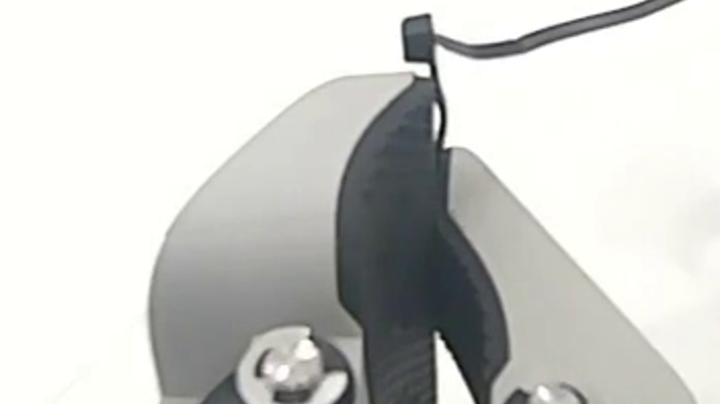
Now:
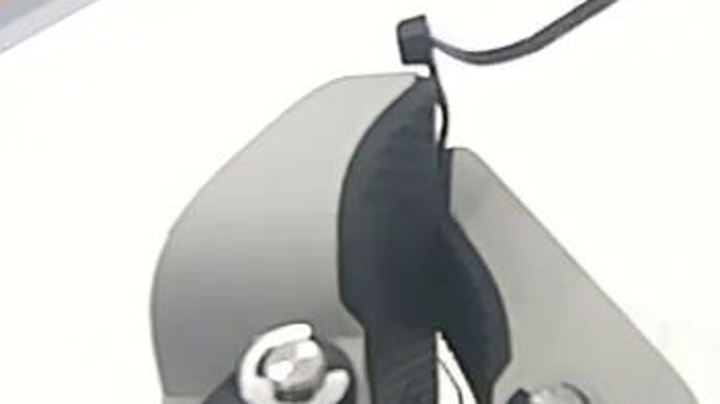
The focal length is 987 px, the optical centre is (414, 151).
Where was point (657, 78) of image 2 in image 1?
[480, 137]
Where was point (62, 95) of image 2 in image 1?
out of view
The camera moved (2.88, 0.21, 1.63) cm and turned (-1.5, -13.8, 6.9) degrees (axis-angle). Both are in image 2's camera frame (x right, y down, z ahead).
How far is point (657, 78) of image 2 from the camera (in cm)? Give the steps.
Match in image 1: (480, 137)
Lens distortion: small
Corrected for the turn = (480, 137) rotated by (1.5, 13.8, -6.9) degrees = (723, 87)
Disparity in x = 723 - 657 = 66 px
Pixels from centre = 723 - 414 = 309 px
Depth = (focal length * move right - pixels from centre * move ahead) / disparity = (987 * 2.88 - 309 * 1.63) / 66 = (2842.56 - 503.67) / 66 = 2338.89 / 66 = 35.4 cm
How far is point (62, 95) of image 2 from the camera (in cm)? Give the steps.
Match in image 1: out of view, so can't triangulate
Estimated depth ≈ 42.7 cm
